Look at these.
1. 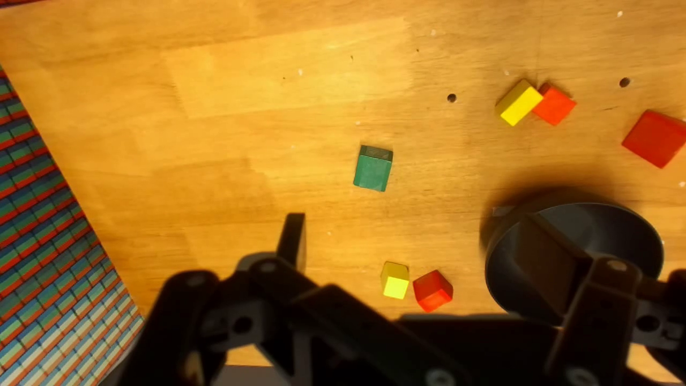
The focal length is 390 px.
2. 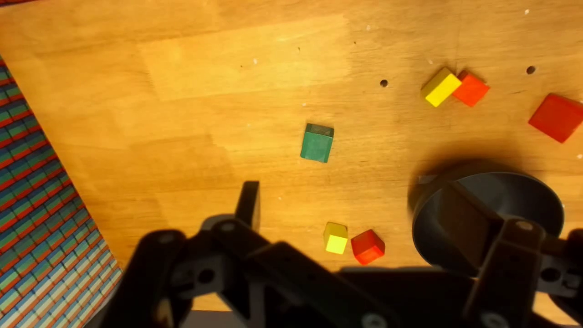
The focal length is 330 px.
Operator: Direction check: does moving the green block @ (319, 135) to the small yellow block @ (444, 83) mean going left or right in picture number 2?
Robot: Right
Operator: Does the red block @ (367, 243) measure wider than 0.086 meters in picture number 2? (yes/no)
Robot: No
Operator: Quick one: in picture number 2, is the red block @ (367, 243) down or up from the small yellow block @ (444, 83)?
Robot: Down
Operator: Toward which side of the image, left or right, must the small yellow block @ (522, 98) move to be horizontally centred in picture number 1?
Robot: Left
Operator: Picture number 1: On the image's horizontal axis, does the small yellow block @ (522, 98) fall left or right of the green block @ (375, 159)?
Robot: Right
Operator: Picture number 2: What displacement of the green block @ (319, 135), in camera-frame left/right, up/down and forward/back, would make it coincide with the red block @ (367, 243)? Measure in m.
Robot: 0.081 meters right, then 0.157 meters down, then 0.086 meters forward
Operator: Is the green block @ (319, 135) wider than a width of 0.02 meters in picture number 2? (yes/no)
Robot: Yes
